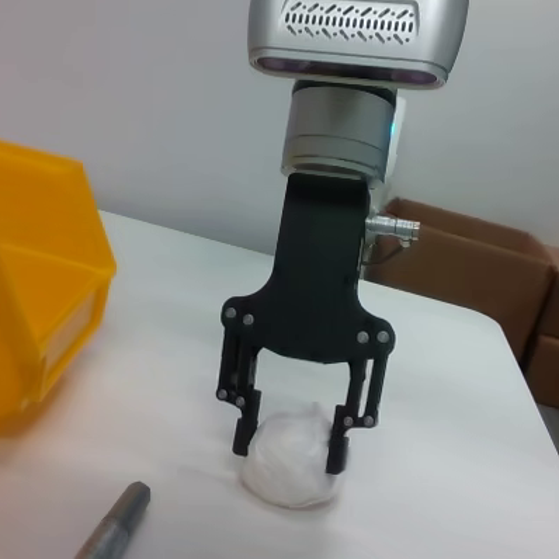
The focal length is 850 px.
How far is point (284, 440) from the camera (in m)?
0.445
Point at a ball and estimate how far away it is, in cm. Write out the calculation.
Pixel: (290, 469)
Edge pixels: (280, 411), (294, 508)
Apparent size = sqrt((294 - 280)^2 + (508 - 411)^2) = 98 px
Actual size ≈ 5.0 cm
Distance = focal length * actual size / apparent size = 850 * 5.0 / 98 = 43.4 cm
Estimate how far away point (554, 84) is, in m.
2.867
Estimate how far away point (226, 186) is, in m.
0.888
